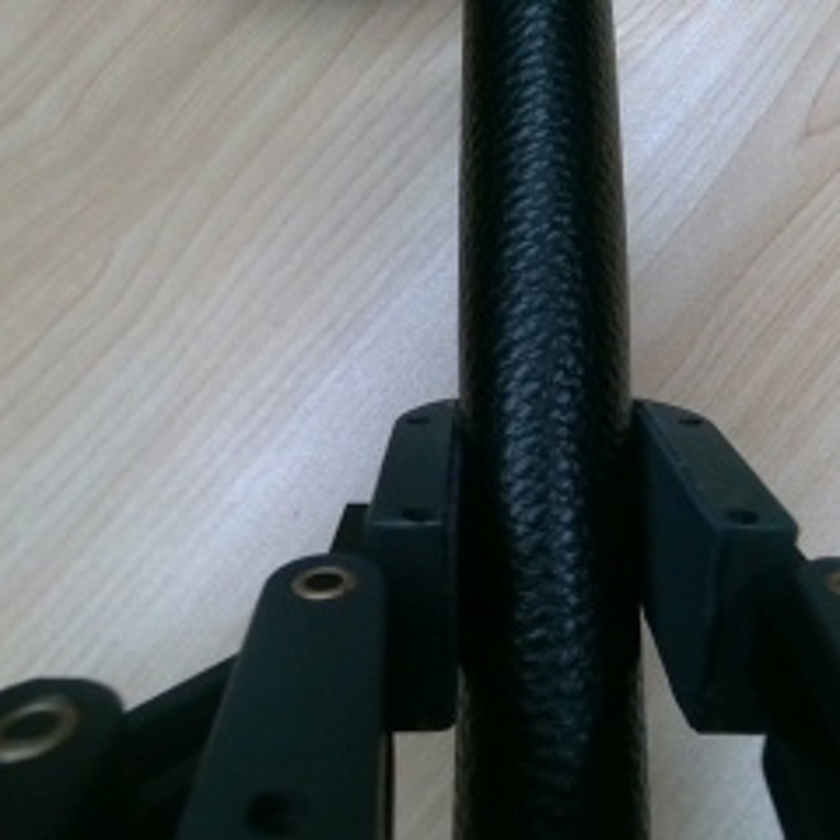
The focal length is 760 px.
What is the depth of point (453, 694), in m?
0.08
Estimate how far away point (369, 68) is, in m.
0.22
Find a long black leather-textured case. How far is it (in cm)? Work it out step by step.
Location: (547, 260)
Edge pixels: (463, 420), (628, 420)
Span in the image = 628 - 463 = 165 px
True span ≈ 2.2 cm
Distance from the camera = focal length * true span / span in the image = 760 * 2.2 / 165 = 10.1 cm
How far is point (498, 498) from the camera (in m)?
0.09
